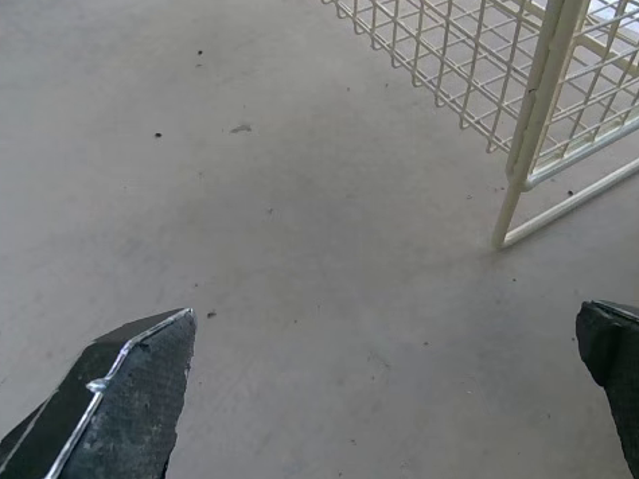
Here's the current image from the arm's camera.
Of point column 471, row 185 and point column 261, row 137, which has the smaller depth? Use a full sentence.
Comparing point column 471, row 185 and point column 261, row 137, the smaller distance from the camera belongs to point column 471, row 185.
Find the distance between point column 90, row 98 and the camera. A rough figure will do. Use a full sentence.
The camera is separated from point column 90, row 98 by 23 cm.
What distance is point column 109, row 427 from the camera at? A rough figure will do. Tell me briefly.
The camera depth at point column 109, row 427 is 7 cm.
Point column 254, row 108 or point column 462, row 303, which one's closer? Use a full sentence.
Between point column 462, row 303 and point column 254, row 108, the one more in the foreground is point column 462, row 303.
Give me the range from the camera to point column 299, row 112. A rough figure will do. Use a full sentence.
The distance between the lens and point column 299, row 112 is 21 cm.
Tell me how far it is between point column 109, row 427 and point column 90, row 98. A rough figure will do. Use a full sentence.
The straight-line distance between point column 109, row 427 and point column 90, row 98 is 20 cm.
